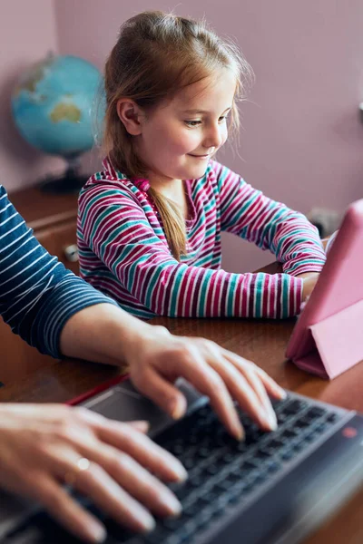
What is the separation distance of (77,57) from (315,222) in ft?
2.89

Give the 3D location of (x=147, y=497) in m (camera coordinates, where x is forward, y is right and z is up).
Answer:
(0.44, -0.02, -0.15)

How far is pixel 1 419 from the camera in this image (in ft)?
1.76

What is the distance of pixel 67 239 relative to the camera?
186cm

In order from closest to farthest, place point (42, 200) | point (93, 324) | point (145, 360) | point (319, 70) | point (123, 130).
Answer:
point (145, 360) → point (93, 324) → point (123, 130) → point (319, 70) → point (42, 200)

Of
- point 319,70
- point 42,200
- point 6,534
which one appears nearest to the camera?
point 6,534

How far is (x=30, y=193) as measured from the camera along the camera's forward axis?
2068mm

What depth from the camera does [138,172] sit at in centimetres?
115

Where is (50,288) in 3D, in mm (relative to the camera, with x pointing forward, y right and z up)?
(848, -168, -22)

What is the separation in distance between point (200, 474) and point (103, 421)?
0.27ft

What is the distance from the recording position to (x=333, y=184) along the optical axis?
1735 millimetres

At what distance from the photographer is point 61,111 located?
1895mm

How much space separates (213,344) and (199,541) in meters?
0.22

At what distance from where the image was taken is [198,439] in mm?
534

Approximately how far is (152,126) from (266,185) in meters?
0.81

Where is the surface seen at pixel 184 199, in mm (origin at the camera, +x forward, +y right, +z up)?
(1248, 6, 138)

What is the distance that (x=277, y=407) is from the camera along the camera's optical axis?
1.90ft

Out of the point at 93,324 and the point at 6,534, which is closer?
the point at 6,534

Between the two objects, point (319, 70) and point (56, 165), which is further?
point (56, 165)

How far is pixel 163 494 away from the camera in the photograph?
1.43 feet

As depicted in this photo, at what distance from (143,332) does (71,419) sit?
181mm

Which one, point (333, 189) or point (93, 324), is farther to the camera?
point (333, 189)

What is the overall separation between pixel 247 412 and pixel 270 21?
4.61 feet
